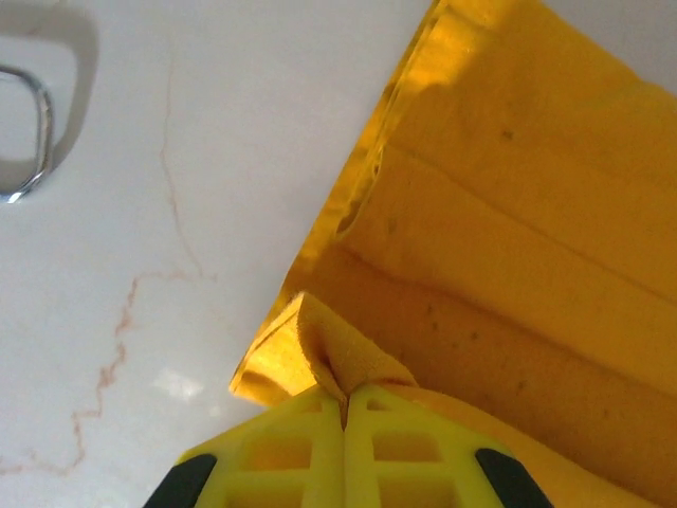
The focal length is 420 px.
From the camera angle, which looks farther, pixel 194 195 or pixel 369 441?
pixel 194 195

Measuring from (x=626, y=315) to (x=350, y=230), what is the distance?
4.54 inches

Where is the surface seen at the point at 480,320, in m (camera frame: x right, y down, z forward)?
(0.054, 0.026, 0.160)

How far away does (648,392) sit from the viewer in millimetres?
168

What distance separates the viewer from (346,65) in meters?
0.152

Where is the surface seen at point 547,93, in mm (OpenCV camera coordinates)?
(78, -60, 154)

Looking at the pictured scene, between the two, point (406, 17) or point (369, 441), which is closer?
point (369, 441)

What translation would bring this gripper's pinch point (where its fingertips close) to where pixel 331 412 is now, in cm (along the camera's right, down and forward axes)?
(-0.3, -0.5, -1.6)

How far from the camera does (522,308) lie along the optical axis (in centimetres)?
15.9

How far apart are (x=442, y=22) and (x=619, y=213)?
9.9 centimetres

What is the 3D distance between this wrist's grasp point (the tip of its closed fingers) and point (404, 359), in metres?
0.069

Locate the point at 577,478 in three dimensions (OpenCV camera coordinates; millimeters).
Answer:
(94, 89, 162)

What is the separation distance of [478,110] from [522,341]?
0.089 meters

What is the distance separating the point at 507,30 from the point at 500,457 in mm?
148

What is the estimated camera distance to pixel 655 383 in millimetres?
167

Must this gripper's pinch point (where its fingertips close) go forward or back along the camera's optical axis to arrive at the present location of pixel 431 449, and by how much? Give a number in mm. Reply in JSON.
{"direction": "back", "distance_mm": 24}

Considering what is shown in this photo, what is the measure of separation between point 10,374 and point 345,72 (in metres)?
0.172

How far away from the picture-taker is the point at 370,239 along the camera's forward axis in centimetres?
15.3

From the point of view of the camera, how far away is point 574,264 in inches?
6.29

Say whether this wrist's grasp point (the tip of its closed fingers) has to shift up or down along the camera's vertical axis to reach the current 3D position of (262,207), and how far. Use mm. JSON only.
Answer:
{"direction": "up", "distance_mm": 52}

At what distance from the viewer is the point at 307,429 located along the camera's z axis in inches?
2.82

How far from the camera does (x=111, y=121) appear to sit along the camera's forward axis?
5.92 inches

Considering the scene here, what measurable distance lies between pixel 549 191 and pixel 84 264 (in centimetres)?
17.9

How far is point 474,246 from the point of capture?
15.5cm

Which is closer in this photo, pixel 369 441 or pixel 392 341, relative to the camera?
pixel 369 441
